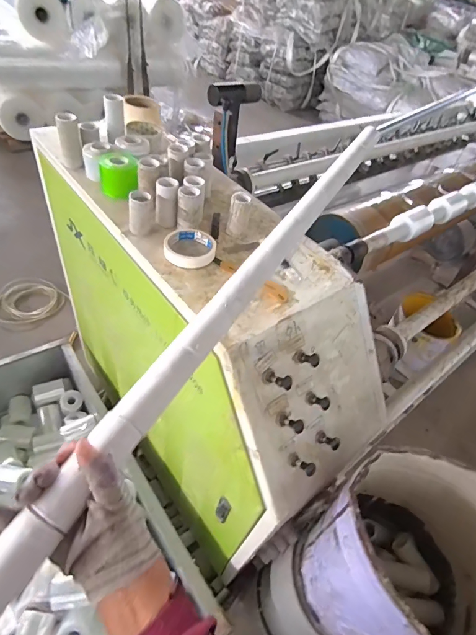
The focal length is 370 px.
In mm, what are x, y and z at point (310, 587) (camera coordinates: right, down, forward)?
(145, 538, 737)

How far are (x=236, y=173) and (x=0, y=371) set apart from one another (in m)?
1.070

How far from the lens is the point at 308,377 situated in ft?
2.080

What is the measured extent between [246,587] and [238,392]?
0.909 meters

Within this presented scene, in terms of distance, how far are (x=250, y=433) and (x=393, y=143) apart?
61.38 inches

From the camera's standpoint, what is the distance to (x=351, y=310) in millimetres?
691

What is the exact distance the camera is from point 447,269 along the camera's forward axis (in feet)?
8.303

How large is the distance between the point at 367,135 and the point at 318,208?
27.8cm

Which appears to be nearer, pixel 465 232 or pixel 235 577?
pixel 235 577

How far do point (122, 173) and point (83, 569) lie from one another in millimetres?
668

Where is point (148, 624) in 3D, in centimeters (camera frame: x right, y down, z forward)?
(-7.2, 24.6, 29.7)

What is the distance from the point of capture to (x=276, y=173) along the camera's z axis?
120.9cm

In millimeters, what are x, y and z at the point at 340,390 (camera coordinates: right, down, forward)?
(190, 135, 686)

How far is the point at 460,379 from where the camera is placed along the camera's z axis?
2.003m

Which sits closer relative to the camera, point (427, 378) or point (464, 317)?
point (427, 378)

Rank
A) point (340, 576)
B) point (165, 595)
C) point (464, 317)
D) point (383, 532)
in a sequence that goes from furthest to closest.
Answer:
point (464, 317) > point (383, 532) > point (340, 576) > point (165, 595)

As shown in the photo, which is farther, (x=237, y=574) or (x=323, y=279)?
(x=237, y=574)

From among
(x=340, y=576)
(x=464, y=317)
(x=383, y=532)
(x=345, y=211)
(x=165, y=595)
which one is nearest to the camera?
(x=165, y=595)

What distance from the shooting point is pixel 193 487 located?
1.055 metres

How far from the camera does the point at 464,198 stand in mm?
1163

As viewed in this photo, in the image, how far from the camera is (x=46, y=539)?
0.301 metres

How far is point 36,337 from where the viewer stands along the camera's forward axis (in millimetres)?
1908

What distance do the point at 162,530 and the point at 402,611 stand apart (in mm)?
688
